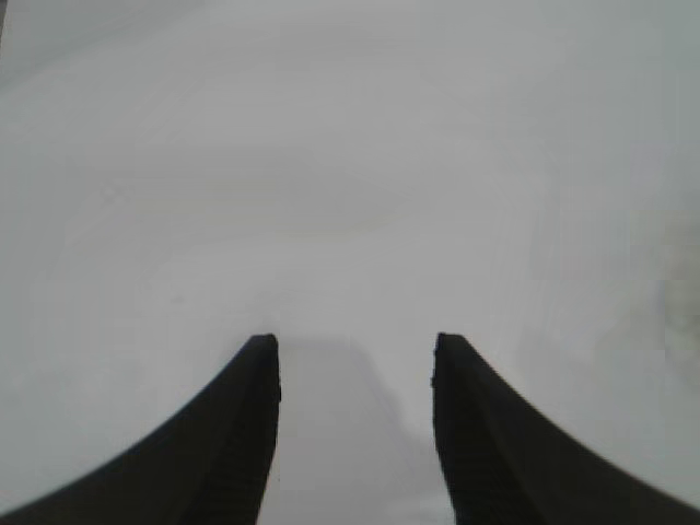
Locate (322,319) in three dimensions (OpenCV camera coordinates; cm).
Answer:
(-2.1, 4.4, 34.8)

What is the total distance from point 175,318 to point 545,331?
226 mm

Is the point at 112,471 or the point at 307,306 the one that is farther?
the point at 307,306

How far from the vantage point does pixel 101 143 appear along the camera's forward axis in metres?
0.400

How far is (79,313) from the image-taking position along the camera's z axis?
366 mm

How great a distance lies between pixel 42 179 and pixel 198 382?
0.608ft

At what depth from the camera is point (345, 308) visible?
34.8 centimetres

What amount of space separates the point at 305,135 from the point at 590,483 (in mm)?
339

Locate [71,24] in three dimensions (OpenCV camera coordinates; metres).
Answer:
(-0.215, -0.169, 0.430)

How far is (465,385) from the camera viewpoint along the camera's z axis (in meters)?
0.097

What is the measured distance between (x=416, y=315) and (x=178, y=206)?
17.4cm

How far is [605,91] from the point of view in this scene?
37.1 cm

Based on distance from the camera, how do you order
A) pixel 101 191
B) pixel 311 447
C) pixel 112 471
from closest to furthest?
pixel 112 471 < pixel 311 447 < pixel 101 191

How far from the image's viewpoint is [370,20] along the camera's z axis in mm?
405

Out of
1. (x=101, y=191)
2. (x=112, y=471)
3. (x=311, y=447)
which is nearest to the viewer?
(x=112, y=471)

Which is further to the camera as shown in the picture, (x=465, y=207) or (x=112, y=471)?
(x=465, y=207)

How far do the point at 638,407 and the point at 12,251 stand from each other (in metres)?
0.403

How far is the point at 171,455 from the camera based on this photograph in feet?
0.249

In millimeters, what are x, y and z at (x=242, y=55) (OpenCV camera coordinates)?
(-82, -139, 408)

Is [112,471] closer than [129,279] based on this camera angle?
Yes

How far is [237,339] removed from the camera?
0.350 meters

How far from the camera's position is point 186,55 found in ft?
1.356

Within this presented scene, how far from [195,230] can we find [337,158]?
10.6 cm
